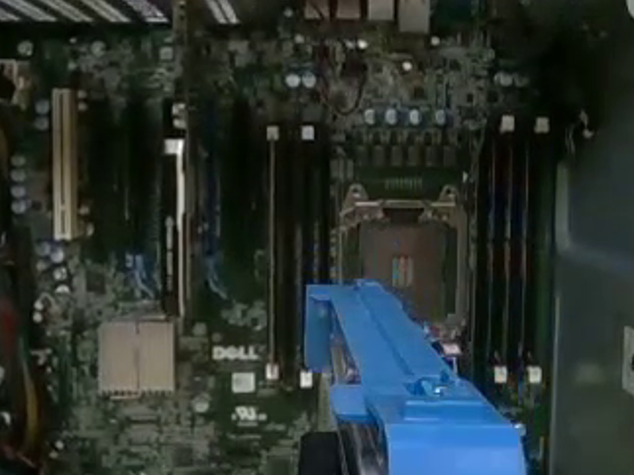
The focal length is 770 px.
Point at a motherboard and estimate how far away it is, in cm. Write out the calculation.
Pixel: (201, 175)
Edge pixels: (31, 278), (548, 241)
Apparent size = sqrt((548 - 31)**2 + (278 - 241)**2) = 518 px
Real size ~ 30.9 cm
Depth = focal length * real size / apparent size = 770 * 30.9 / 518 = 45.9 cm
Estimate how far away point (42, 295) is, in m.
0.453
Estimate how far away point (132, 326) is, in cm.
45.5
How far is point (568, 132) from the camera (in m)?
0.441
